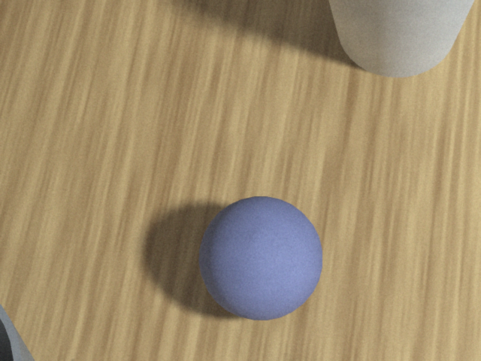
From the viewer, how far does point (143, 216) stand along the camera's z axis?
0.509 meters

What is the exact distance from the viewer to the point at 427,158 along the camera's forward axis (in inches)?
19.99

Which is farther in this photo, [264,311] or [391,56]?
[391,56]

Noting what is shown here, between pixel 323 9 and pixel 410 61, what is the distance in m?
0.066

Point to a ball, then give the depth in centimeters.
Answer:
(261, 258), 43.6 centimeters

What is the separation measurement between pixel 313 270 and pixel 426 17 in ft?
0.410

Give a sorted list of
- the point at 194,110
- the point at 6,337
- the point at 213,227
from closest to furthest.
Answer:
1. the point at 6,337
2. the point at 213,227
3. the point at 194,110

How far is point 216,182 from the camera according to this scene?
51.3cm

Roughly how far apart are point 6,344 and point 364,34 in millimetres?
220

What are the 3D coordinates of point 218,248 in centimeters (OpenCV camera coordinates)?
(-1.0, 3.0, 44.5)

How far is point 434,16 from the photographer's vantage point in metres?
0.460

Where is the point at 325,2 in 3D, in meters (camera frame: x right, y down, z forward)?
(0.046, -0.096, 0.549)

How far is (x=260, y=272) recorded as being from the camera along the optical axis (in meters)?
0.437

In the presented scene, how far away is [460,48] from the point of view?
1.741 feet

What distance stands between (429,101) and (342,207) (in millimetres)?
73

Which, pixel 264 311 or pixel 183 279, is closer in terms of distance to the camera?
pixel 264 311

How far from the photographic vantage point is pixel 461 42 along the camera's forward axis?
53.2 centimetres

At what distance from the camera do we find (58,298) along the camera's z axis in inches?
19.53
